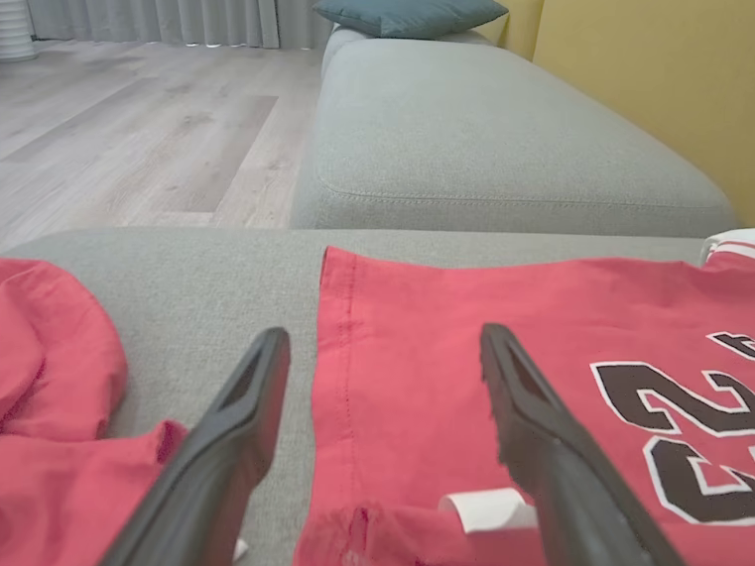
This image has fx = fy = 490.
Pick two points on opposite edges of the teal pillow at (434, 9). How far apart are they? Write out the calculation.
Physical size ≈ 64.8 cm
Endpoints: (314, 9), (507, 9)
Size in the image = 507 − 314 = 193 px
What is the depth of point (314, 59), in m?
3.01
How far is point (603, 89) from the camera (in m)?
1.01
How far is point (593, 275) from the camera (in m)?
0.30
